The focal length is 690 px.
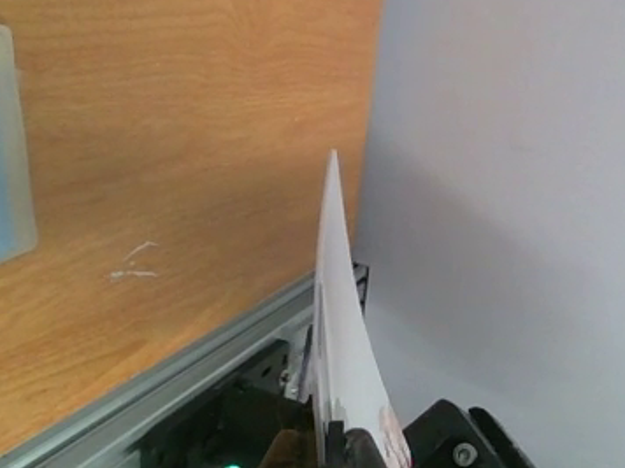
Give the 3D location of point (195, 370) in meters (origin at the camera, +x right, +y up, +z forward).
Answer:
(-0.085, -0.100, 0.506)

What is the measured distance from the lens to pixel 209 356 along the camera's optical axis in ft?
1.710

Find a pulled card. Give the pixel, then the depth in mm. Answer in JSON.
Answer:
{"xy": [339, 314], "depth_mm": 104}

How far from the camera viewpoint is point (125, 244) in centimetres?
40.2

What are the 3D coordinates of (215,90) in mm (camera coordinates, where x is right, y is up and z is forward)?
(-64, 94, 448)

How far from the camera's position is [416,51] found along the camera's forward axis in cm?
71.3

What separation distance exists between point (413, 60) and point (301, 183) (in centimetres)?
21.3

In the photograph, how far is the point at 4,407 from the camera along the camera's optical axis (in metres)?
0.342

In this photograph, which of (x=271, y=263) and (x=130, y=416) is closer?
(x=130, y=416)

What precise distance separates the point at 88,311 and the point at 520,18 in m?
0.503

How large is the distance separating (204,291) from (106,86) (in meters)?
0.182

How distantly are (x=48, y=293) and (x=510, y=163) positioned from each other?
0.499m

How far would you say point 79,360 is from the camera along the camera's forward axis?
1.269ft

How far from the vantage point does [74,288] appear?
369 millimetres

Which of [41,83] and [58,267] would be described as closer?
[41,83]

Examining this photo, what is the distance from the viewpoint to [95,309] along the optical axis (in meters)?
0.390

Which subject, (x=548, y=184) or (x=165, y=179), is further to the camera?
(x=548, y=184)

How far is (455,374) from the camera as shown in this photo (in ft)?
2.600
